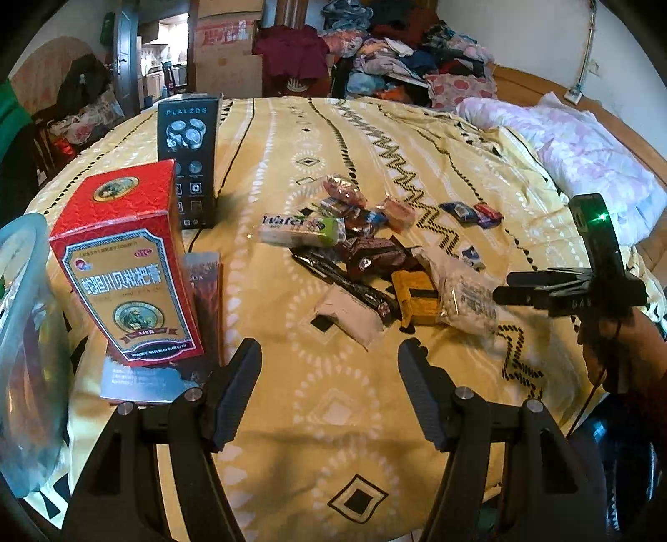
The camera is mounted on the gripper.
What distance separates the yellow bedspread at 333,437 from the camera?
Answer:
0.172 m
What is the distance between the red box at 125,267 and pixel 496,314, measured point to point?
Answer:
0.329 m
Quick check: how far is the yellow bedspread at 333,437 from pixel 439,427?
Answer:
0.138 m
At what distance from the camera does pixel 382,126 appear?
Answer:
0.772 m
